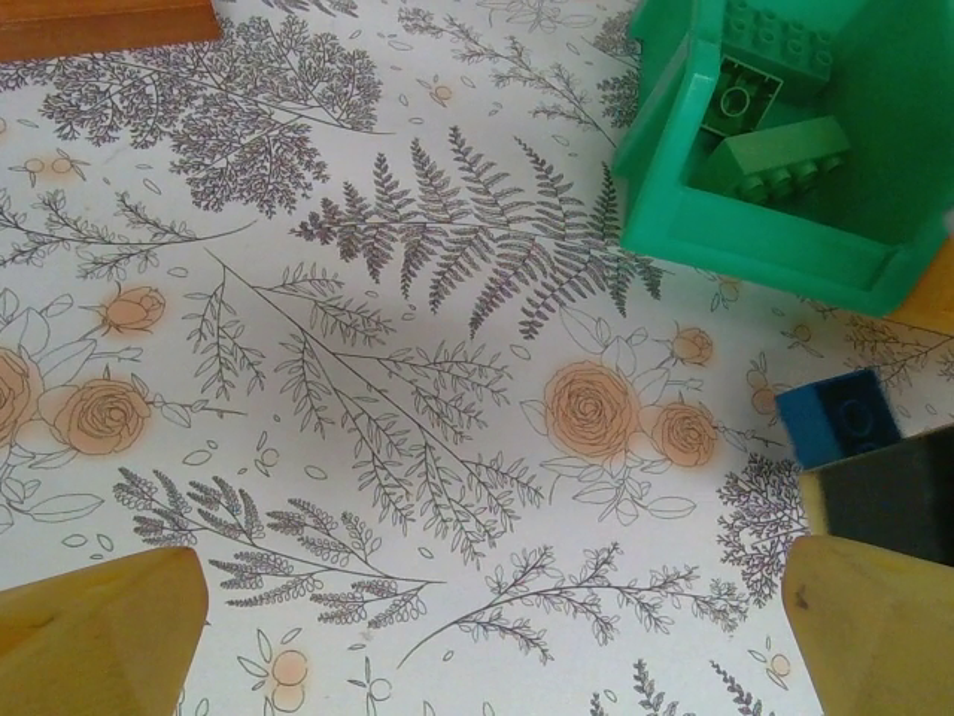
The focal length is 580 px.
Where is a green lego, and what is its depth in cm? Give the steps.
Position in the image: (769, 164)
Endpoints: (692, 183), (849, 148)
Size in pixels = √((849 - 692)² + (183 - 148)²) = 161 px
Actual size ≈ 6.9 cm
Distance from the camera = focal length · actual size / size in pixels = 580 · 6.9 / 161 = 24.9 cm
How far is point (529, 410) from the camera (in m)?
0.23
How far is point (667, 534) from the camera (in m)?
0.22
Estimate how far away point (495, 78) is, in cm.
27.8
